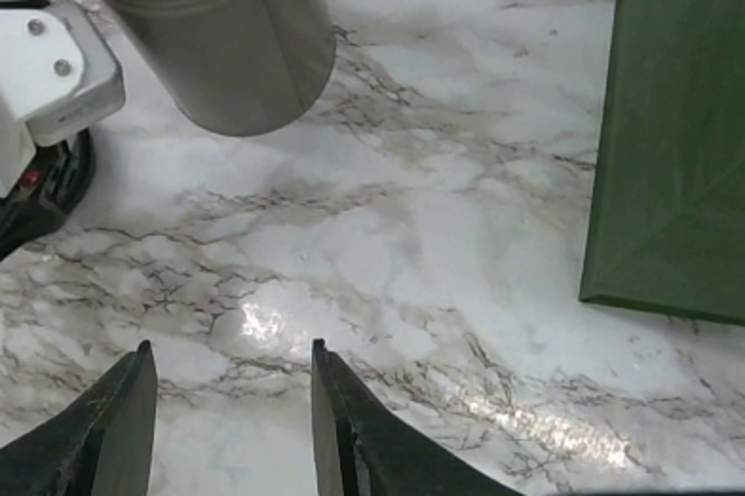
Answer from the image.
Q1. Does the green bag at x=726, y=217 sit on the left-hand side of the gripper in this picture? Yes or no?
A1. No.

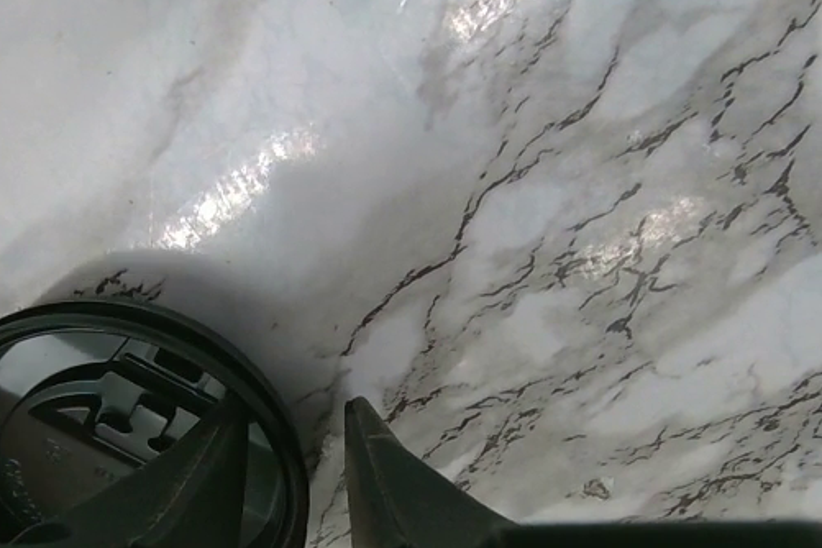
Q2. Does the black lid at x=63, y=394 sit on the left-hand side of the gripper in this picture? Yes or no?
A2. Yes.

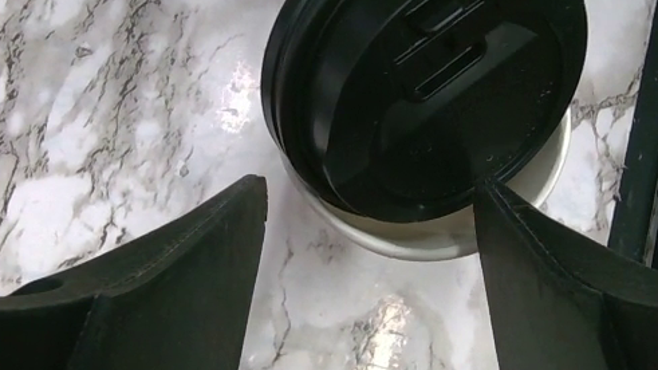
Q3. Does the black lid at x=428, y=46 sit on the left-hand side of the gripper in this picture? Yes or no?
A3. No.

